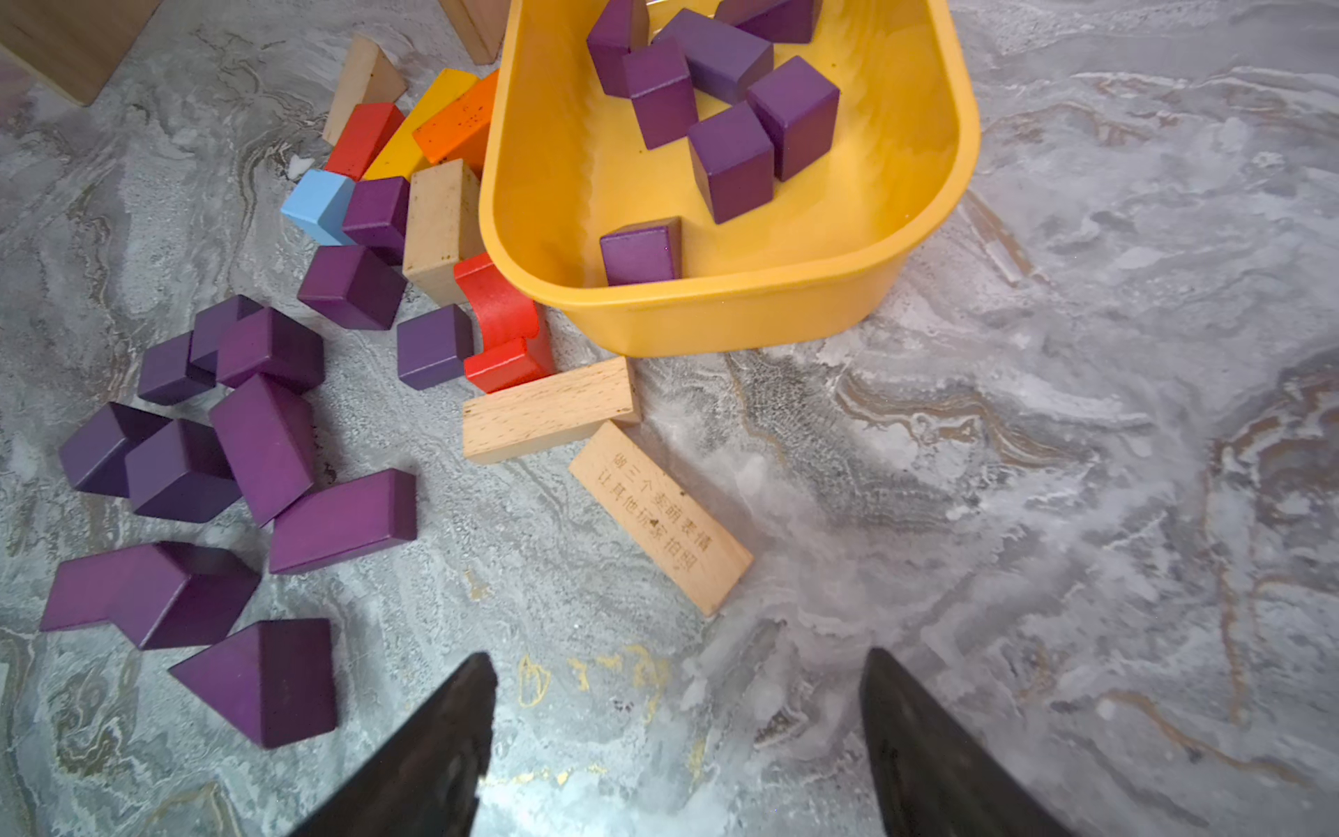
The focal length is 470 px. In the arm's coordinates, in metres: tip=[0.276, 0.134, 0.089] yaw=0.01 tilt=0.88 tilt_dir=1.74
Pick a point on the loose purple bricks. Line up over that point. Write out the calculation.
Loose purple bricks: at (269, 443)
Where the gripper would land: (714, 656)
Error right in the image: about -0.196 m
Error up in the image: about 0.079 m
Image right, in the arm's axes = (cos(yaw), sin(yaw)) = (cos(0.01), sin(0.01)) = (1.000, 0.010)
Image up, in the arm's axes = (-sin(yaw), cos(yaw)) = (-0.010, 1.000)
Move = error right * image right + error up * image up = -0.196 * (1.000, 0.010) + 0.079 * (-0.010, 1.000) = (-0.197, 0.077) m
Goal = tip + move = (0.276, 0.134) + (-0.197, 0.077) = (0.079, 0.211) m
Distance to move = sqrt((-0.197)^2 + 0.077^2) = 0.212 m
Lined up to begin with (within 0.02 m)? 0.212 >= 0.02, so no
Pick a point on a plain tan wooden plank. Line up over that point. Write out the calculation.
Plain tan wooden plank: at (661, 517)
Where the gripper would land: (714, 656)
Error right in the image: about -0.017 m
Error up in the image: about 0.043 m
Image right, in the arm's axes = (cos(yaw), sin(yaw)) = (cos(0.01), sin(0.01)) = (1.000, 0.010)
Image up, in the arm's axes = (-sin(yaw), cos(yaw)) = (-0.010, 1.000)
Move = error right * image right + error up * image up = -0.017 * (1.000, 0.010) + 0.043 * (-0.010, 1.000) = (-0.017, 0.043) m
Goal = tip + move = (0.276, 0.134) + (-0.017, 0.043) = (0.259, 0.177) m
Distance to move = sqrt((-0.017)^2 + 0.043^2) = 0.046 m
Lined up to begin with (within 0.02 m)? 0.046 >= 0.02, so no
